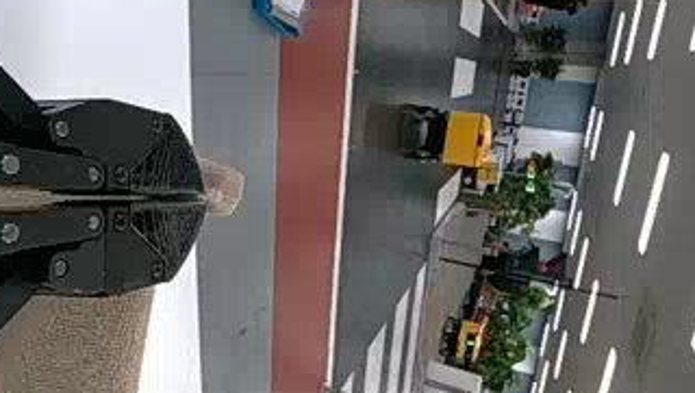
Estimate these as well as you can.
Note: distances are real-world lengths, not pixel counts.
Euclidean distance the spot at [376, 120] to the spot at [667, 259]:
350.1 cm.
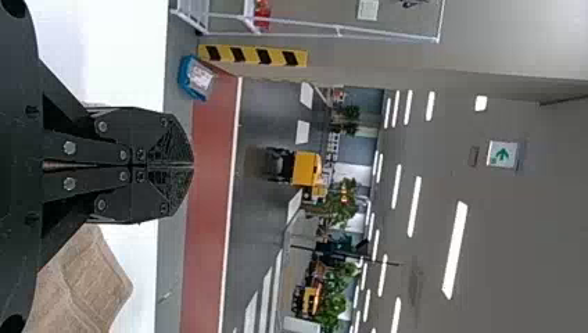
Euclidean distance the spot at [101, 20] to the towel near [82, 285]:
36.8 cm.
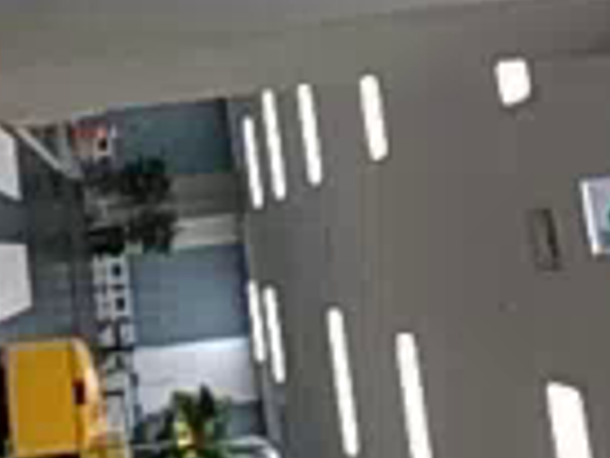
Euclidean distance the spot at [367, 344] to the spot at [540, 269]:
361.3 cm.
